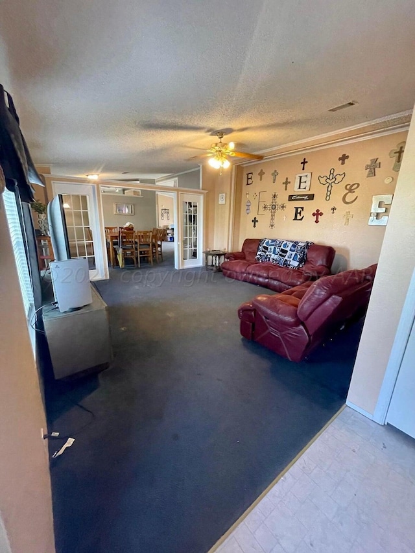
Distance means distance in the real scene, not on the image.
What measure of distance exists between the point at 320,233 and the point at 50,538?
4953 mm

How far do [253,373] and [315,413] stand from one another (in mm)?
580

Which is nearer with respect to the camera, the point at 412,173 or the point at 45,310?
the point at 412,173

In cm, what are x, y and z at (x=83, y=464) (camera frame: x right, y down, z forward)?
(-72, 110, 134)

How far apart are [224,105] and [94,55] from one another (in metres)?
1.40

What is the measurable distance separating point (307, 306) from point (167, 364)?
1426mm

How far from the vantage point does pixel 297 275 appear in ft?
13.5

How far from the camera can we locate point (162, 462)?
136cm

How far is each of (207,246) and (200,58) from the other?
475 cm

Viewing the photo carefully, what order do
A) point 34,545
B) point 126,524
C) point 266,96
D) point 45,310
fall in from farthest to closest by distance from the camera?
point 266,96, point 45,310, point 126,524, point 34,545

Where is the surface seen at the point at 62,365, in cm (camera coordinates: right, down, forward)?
(-121, 74, 190)

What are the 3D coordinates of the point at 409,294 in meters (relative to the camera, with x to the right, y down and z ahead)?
(1.22, 0.11, 1.38)

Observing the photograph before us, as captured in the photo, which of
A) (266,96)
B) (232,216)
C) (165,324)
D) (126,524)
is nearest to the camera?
(126,524)

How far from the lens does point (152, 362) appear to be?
228cm

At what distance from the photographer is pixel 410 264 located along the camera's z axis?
4.46 feet

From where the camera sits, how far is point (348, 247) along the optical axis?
162 inches

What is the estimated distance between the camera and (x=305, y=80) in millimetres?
2176

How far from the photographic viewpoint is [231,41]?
1.68 m

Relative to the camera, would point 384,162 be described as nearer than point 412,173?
No

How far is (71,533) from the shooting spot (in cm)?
105

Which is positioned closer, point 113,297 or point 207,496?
point 207,496

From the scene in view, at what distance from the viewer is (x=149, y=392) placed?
74.5 inches

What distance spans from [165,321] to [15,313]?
2249 mm
